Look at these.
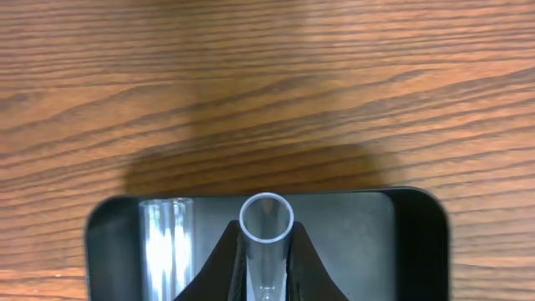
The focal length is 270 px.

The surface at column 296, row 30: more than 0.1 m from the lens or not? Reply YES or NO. YES
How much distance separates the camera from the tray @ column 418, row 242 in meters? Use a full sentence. Along the camera's viewing axis, the tray @ column 418, row 242 is 0.152 m out.
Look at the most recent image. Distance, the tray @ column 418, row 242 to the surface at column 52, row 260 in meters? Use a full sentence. The 3D distance between the tray @ column 418, row 242 and the surface at column 52, row 260 comes to 0.238 m.
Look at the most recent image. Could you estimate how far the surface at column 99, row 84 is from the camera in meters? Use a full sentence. From where the picture was taken, the surface at column 99, row 84 is about 0.184 m away.
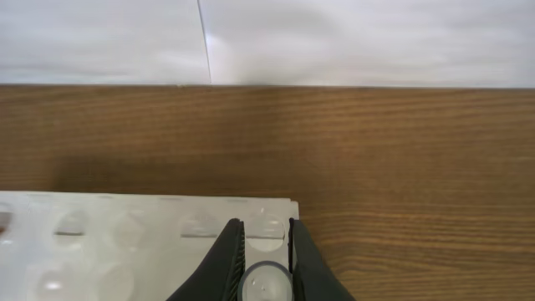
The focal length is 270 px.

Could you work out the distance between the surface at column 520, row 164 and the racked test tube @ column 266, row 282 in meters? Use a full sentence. The distance of the surface at column 520, row 164 from the racked test tube @ column 266, row 282 is about 0.304 m.
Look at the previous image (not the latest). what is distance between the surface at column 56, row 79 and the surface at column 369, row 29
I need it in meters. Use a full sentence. The estimated distance from the surface at column 369, row 29 to the surface at column 56, row 79 is 0.212 m.
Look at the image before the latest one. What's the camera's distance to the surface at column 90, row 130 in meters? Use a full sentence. The estimated depth of the surface at column 90, row 130 from the camera is 0.185 m.
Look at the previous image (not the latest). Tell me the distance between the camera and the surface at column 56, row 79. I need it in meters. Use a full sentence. The surface at column 56, row 79 has a depth from the camera of 0.185 m.
